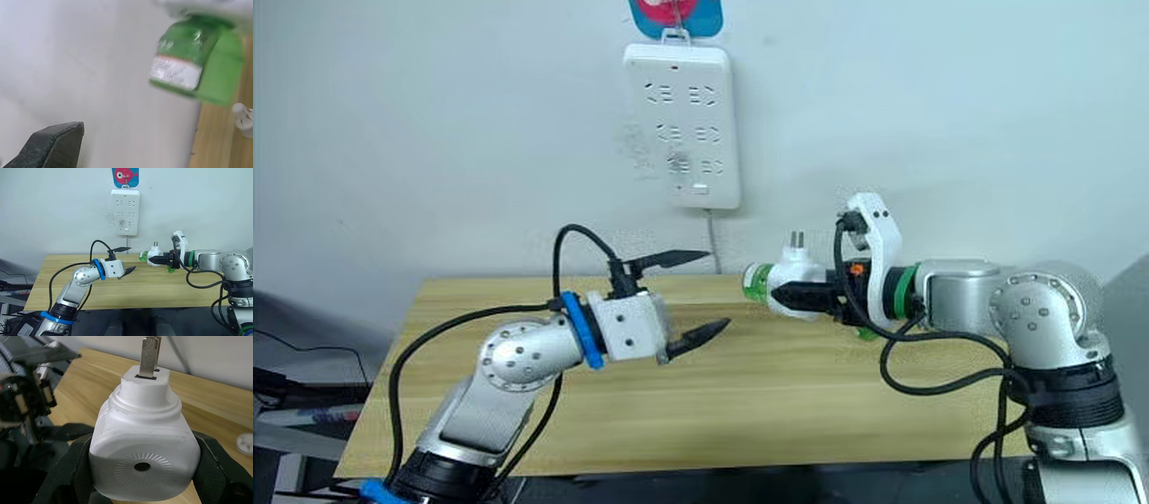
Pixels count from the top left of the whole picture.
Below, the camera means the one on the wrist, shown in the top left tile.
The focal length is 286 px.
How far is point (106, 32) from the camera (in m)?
0.29
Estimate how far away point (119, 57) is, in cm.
30.1
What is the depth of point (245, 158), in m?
0.30
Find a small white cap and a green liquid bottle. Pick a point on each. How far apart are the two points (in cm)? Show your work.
Small white cap: pixel (247, 120), depth ≈ 31.8 cm
Green liquid bottle: pixel (199, 63), depth ≈ 13.9 cm
Gap in the image plane ≈ 8.4 cm
Depth gap = 31.8 − 13.9 = 17.9 cm
Total distance = √(gap in the image plane² + depth gap²) = √(8.4² + 17.9²) = 19.8 cm
